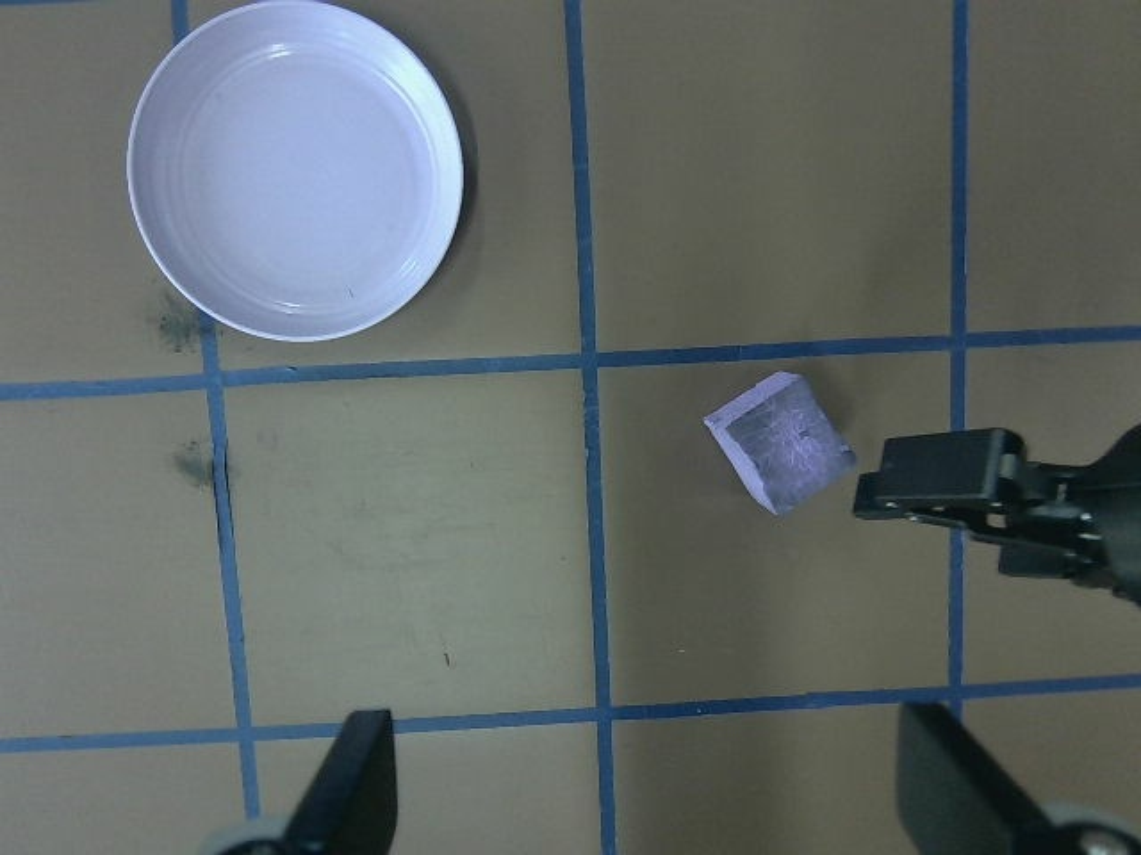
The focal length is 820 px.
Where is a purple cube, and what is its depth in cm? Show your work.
Location: (781, 442)
Edges: (736, 471), (824, 414)
Size in the image = √((824 − 736)² + (471 − 414)²) = 105 px
Real size ≈ 6.5 cm
Distance = focal length × real size / size in the image = 820 × 6.5 / 105 = 50.8 cm
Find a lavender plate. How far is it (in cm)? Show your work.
Location: (295, 170)
Edges: (127, 171), (462, 171)
Size in the image = 462 − 127 = 335 px
Real size ≈ 19.8 cm
Distance = focal length × real size / size in the image = 820 × 19.8 / 335 = 48.5 cm
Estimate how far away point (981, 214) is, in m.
0.53
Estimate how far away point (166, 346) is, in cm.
52.1
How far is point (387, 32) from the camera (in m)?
0.48
